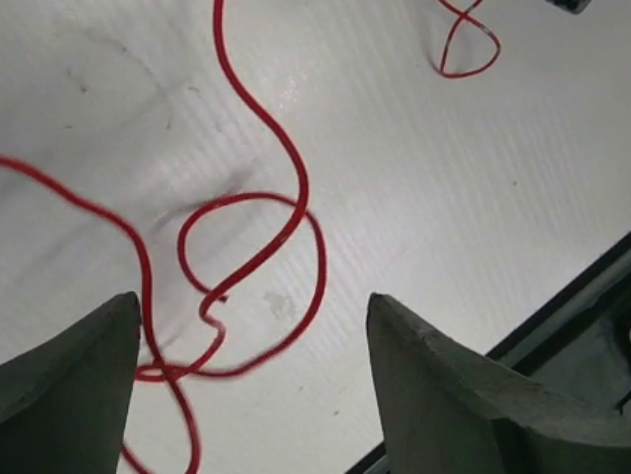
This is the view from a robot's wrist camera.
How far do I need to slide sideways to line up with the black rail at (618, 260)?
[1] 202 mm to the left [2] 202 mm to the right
2
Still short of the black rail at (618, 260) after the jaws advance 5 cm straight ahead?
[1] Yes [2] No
1
